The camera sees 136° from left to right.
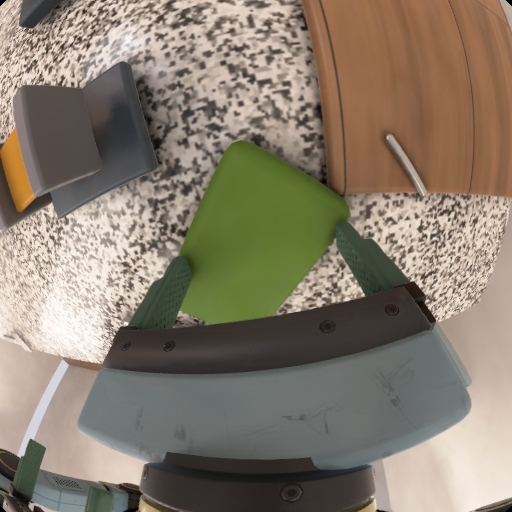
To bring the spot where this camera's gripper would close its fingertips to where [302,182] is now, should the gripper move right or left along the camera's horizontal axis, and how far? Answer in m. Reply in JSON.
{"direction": "right", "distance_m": 0.027}

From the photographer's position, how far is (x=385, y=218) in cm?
16.3

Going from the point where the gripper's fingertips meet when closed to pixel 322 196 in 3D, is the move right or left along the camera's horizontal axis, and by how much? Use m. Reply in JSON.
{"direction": "right", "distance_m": 0.041}

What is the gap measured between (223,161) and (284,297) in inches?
4.55

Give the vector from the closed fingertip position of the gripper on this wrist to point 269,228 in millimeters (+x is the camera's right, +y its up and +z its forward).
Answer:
(6, 15, -9)

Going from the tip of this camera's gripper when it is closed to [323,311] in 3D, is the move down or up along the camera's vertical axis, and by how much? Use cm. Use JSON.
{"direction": "down", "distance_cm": 2.0}

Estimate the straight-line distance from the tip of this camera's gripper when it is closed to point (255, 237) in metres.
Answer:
0.011

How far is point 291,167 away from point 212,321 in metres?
0.148

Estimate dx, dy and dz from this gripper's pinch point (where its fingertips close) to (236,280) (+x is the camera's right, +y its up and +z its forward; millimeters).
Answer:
(-18, -23, 14)

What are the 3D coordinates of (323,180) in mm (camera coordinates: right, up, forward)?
(51, 57, 151)

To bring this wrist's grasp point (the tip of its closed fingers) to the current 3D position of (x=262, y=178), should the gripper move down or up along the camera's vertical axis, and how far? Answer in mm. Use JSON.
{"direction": "up", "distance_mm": 44}

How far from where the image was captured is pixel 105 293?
0.216 meters

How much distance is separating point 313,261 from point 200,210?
90 millimetres

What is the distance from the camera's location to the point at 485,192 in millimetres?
122

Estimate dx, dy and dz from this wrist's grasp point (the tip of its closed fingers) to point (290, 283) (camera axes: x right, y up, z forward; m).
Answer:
(0.025, -0.025, 0.015)

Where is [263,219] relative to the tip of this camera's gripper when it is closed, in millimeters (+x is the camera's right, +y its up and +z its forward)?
(2, 21, -12)

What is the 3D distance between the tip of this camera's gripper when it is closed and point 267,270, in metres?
0.018

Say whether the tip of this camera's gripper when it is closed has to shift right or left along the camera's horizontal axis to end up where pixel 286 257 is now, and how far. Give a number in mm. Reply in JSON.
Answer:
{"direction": "right", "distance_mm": 19}

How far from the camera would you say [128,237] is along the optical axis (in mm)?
178

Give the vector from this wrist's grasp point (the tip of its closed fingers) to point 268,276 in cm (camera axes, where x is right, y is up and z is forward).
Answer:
(0.7, -1.9, 1.1)
